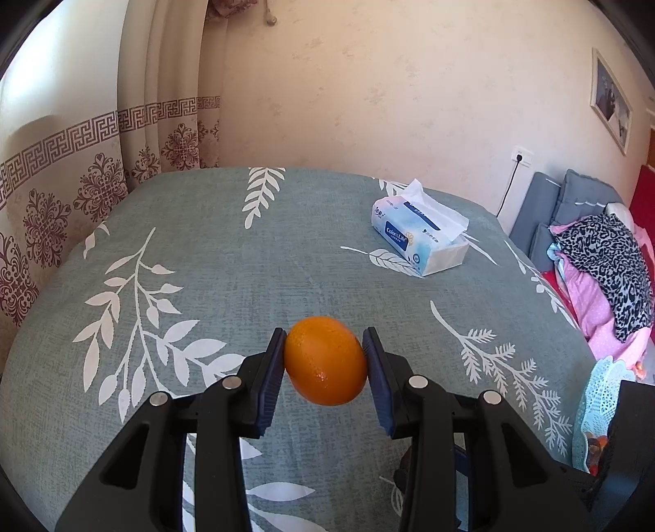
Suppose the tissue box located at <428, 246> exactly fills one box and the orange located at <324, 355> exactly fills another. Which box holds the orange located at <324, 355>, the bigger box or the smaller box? The smaller box
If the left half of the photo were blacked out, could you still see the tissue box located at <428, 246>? Yes
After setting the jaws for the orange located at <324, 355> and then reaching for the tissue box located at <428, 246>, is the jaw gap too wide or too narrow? Too narrow
